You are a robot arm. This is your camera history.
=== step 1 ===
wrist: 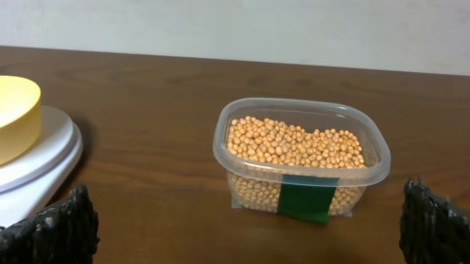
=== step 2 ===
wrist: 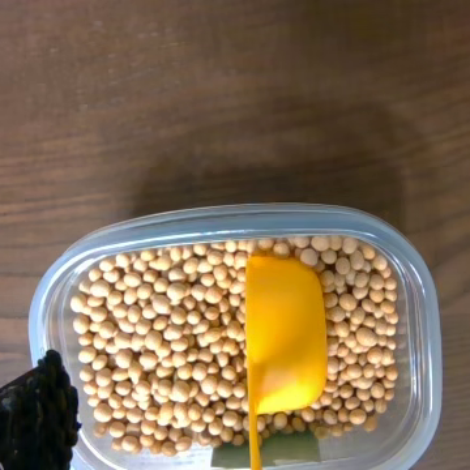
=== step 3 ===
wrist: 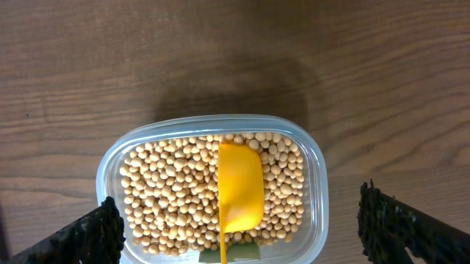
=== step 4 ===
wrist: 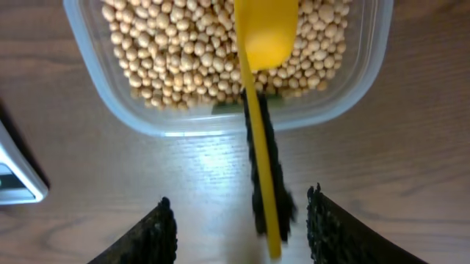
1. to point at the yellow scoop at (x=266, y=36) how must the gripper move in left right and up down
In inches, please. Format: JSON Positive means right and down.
{"right_in": 0.7, "down_in": -2.5}
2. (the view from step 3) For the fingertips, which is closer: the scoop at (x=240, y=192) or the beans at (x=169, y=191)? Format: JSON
{"answer": "scoop"}
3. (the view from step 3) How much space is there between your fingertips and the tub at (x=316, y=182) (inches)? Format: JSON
{"answer_in": 3.7}
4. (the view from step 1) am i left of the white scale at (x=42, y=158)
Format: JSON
{"answer": false}
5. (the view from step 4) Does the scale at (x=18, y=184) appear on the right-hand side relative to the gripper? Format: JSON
{"answer": false}
